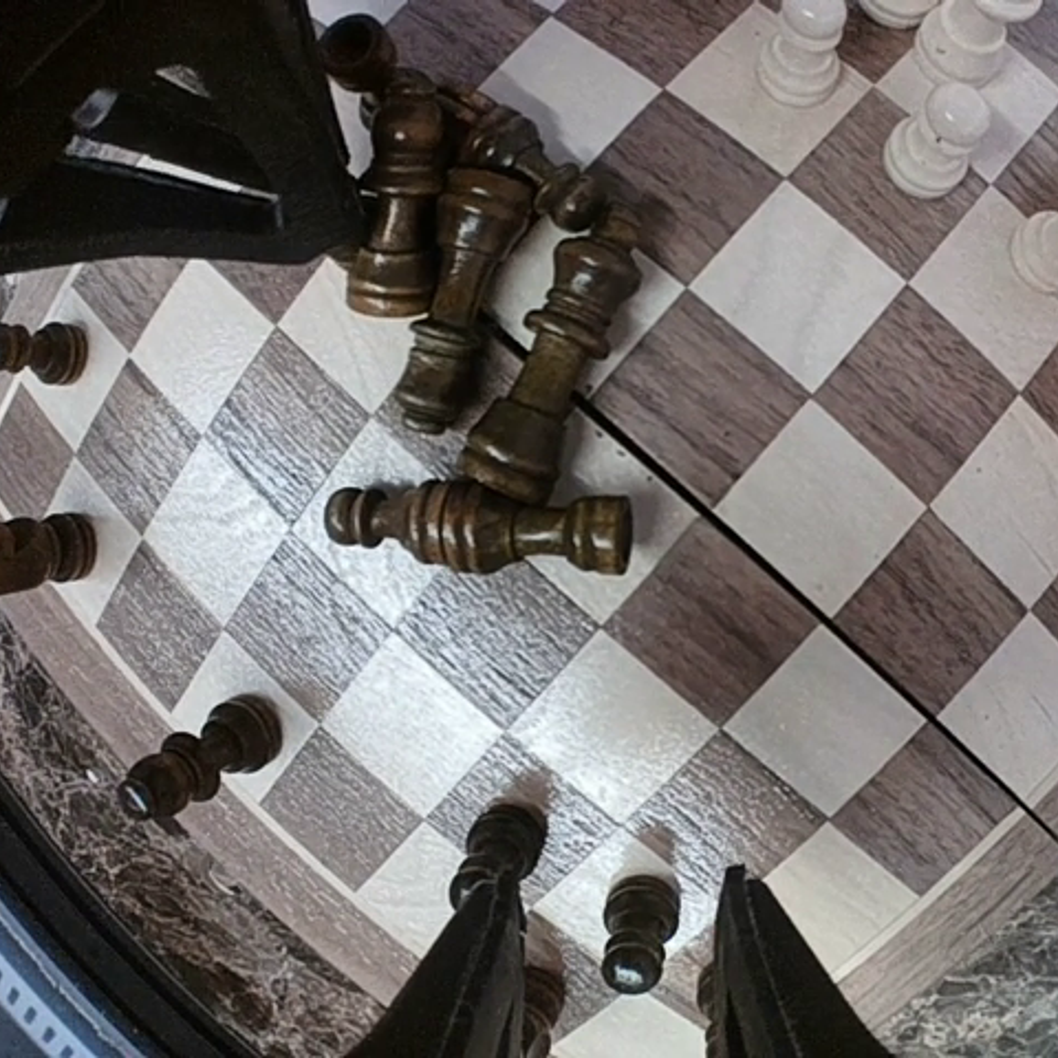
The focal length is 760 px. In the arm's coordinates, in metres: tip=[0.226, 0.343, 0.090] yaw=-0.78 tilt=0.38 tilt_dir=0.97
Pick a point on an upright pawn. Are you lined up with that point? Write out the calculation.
Upright pawn: pixel (638, 931)
Where the gripper would land: (639, 774)
Error right in the picture ≈ 0.001 m
Error up in the picture ≈ -0.028 m
Picture right, in the arm's axes = (cos(yaw), sin(yaw)) = (cos(-0.78), sin(-0.78)) = (0.711, -0.703)
Picture up, in the arm's axes = (-sin(yaw), cos(yaw)) = (0.703, 0.711)
Move = error right × picture right + error up × picture up = 0.001 × (0.711, -0.703) + (-0.028) × (0.703, 0.711) = (-0.019, -0.021) m
Target = tip + move = (0.226, 0.343) + (-0.019, -0.021) = (0.207, 0.322) m
Length of the move = √((-0.019)² + (-0.021)²) = 0.028 m
Lined up (within 0.02 m)? 0.028 ≥ 0.02, so no
